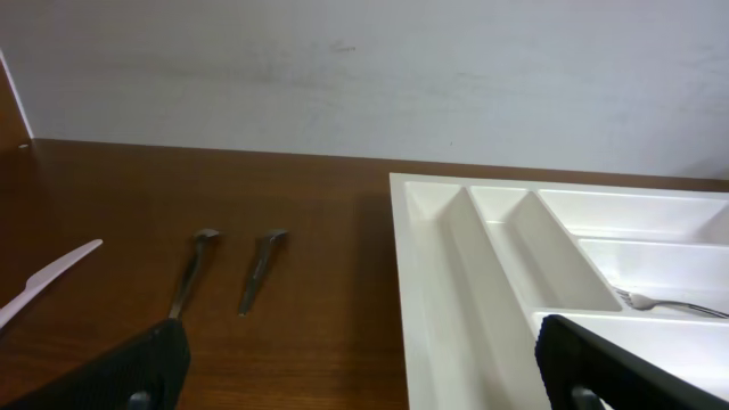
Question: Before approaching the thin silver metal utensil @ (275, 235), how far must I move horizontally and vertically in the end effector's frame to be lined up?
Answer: 10.3cm left and 14.1cm down.

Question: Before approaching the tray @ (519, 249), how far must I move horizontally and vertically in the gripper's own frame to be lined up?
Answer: 17.8cm right and 16.2cm down.

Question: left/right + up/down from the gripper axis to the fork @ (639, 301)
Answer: 26.7cm right and 16.9cm down.

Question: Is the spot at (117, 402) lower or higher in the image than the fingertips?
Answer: Lower.

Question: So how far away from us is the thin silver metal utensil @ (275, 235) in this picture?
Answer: 41.7cm.

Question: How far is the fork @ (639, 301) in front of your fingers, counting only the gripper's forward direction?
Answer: 21.0cm.

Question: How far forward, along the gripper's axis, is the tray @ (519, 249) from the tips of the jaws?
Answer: 29.2cm.

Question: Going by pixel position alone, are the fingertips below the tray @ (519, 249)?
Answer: Yes.

